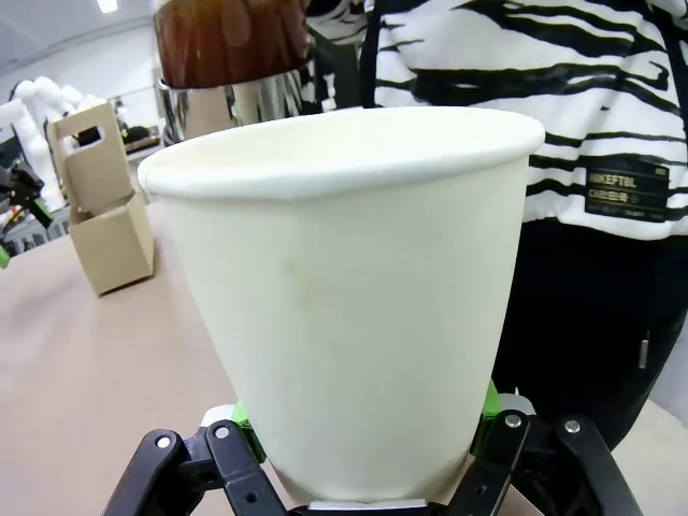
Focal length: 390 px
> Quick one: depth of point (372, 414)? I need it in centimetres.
7.2 cm
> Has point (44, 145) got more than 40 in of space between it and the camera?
Yes
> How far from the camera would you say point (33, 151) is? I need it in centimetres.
150.4 cm
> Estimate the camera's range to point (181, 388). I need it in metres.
0.265 m
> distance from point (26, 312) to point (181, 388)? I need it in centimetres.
34.0 cm
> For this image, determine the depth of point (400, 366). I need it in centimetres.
6.7 cm
